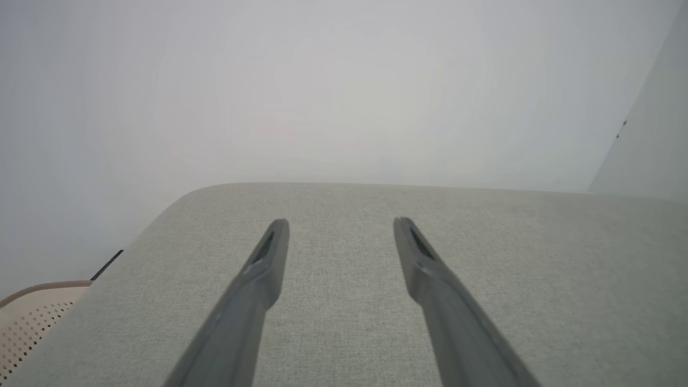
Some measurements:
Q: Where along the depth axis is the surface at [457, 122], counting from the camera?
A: 62.3 cm.
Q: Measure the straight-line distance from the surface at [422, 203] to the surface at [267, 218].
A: 24.5 cm.
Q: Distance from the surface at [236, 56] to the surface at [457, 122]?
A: 51.2 cm.
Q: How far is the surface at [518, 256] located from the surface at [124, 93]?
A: 78.3 cm.
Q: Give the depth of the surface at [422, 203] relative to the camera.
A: 42.7 cm.
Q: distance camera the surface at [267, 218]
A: 39.5 cm.
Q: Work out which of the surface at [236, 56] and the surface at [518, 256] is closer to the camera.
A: The surface at [518, 256].
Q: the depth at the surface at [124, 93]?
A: 55.8 cm.
